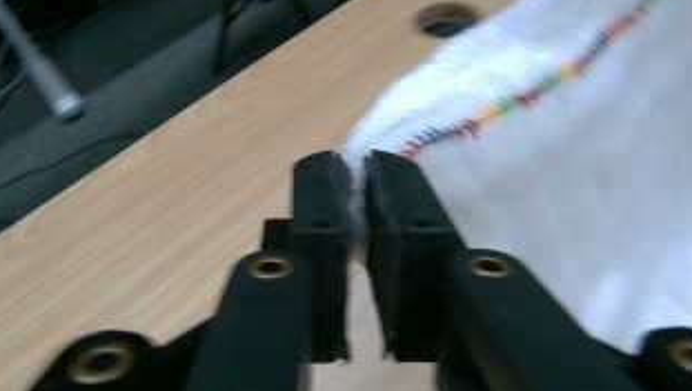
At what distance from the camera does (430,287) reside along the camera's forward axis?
0.084m

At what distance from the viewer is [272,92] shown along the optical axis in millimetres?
347

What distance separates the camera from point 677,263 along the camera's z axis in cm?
21.0

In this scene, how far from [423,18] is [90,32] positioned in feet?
5.610

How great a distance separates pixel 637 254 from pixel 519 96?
0.098 meters

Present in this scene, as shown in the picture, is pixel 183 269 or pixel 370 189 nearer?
pixel 370 189

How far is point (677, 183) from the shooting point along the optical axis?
0.722 feet

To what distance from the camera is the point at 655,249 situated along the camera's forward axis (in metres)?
0.212

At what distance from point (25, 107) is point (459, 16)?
1544mm

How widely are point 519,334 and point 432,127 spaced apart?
9.2cm

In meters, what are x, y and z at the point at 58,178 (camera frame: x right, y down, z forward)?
(-0.766, -0.045, 1.245)

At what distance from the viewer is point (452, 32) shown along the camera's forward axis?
0.367 meters

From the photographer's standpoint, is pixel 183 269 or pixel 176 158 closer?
pixel 183 269

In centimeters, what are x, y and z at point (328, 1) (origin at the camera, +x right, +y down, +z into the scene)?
(-5.9, -61.7, 154.3)

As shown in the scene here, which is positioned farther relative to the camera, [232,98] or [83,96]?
[83,96]

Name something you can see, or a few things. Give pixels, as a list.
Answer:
- cloth (628, 163)

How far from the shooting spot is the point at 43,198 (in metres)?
1.204

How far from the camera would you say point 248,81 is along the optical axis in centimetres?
35.9
